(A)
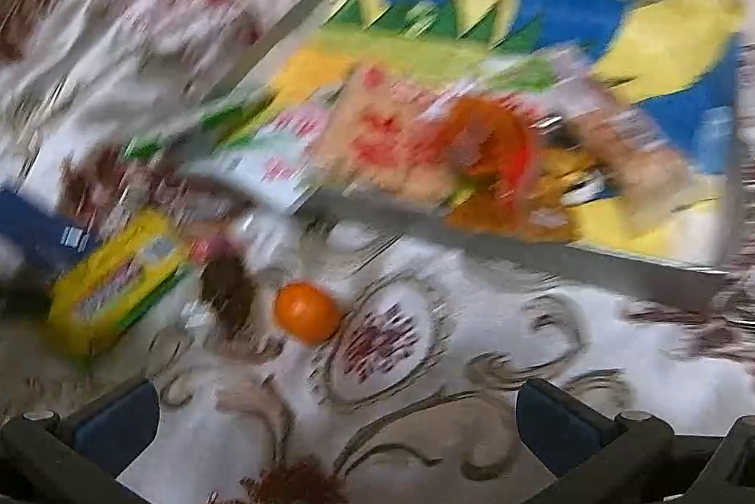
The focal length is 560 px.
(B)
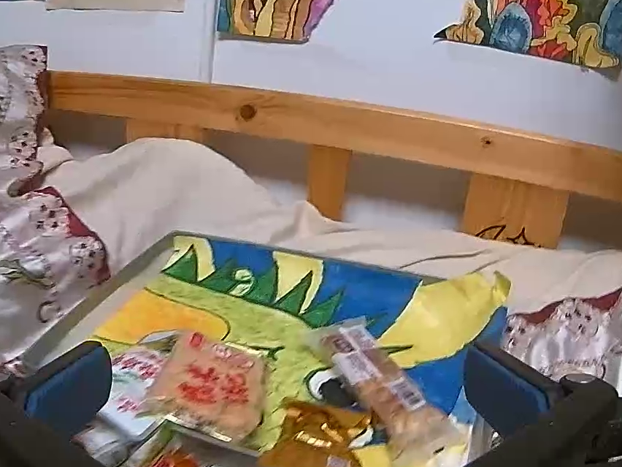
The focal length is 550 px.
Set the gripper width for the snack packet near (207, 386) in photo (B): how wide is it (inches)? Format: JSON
{"value_in": 3.1}

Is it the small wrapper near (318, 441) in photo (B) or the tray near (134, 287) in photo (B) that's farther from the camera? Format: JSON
{"value": "tray"}

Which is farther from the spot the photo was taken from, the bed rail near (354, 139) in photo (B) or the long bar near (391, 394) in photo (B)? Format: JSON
{"value": "bed rail"}

